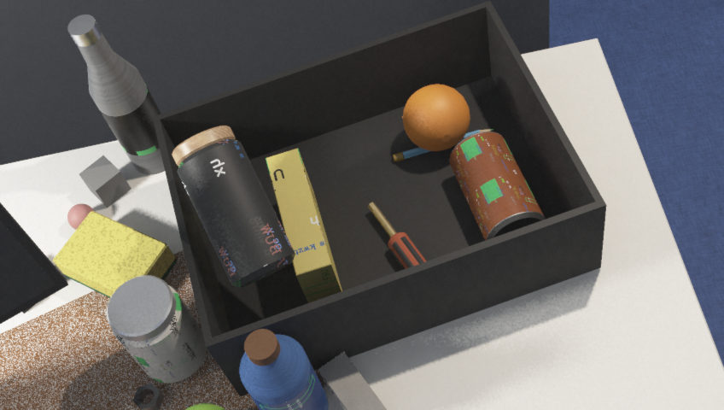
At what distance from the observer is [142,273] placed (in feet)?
3.444

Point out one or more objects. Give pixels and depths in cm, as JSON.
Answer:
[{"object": "nut", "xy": [143, 393], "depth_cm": 100.2}]

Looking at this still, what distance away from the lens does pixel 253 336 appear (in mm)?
853

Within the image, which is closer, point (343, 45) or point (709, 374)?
point (709, 374)

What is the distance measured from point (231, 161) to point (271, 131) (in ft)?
0.668

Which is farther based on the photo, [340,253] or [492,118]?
[492,118]

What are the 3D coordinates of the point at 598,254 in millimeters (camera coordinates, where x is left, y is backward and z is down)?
(-243, -980, 50)

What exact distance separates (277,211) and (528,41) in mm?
668

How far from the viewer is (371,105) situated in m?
1.147

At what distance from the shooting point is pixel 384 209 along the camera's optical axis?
42.77 inches

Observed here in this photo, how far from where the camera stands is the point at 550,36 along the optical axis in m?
2.031

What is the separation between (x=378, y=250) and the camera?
1057 mm

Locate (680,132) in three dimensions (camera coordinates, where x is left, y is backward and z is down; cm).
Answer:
(-61.2, -184.3, -13.9)

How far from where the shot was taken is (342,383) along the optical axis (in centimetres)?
95.9

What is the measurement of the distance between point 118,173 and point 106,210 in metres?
0.051

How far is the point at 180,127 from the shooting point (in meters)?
1.079

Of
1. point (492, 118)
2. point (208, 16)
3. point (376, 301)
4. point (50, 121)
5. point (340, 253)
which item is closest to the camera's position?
point (376, 301)

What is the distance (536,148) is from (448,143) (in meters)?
0.098
